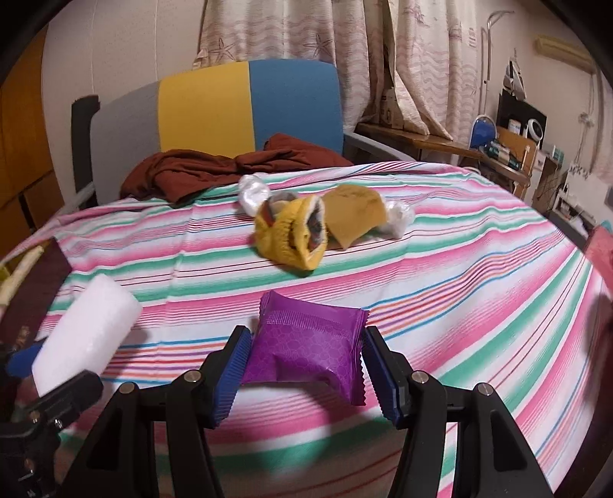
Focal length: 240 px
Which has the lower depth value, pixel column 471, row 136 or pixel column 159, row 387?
pixel column 159, row 387
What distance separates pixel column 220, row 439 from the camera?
approx. 9.2 cm
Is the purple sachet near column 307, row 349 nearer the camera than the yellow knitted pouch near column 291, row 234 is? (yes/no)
yes
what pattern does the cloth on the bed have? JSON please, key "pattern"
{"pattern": "stripes"}
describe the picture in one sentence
A black gripper is positioned around a shiny purple packet on a bed with a colourful cloth, with a yellow pouch and a brown cloth further back and a cluttered table behind.
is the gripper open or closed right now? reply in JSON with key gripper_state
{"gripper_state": "open"}
